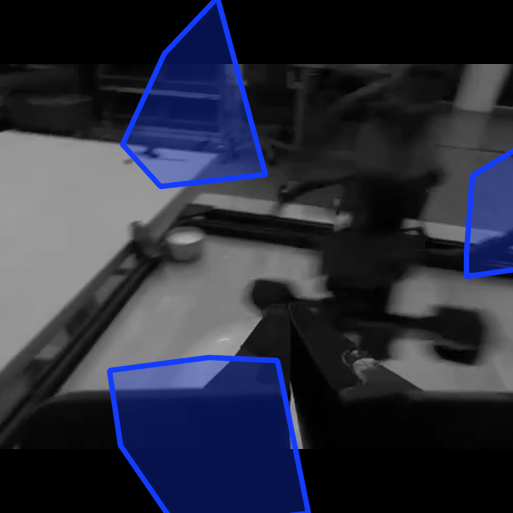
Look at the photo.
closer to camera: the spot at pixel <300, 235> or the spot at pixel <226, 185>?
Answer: spot at pixel <300, 235>
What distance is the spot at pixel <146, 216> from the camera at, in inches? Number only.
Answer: 26.2
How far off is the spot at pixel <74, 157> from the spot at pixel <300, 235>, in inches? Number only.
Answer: 27.0
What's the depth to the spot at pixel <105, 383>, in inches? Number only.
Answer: 14.0
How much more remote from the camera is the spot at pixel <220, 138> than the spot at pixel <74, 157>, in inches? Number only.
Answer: 89.1
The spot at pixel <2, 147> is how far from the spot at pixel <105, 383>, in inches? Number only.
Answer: 35.9
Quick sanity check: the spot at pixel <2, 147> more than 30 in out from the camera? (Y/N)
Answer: Y
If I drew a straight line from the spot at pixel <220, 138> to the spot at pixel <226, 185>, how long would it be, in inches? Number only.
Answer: 26.8
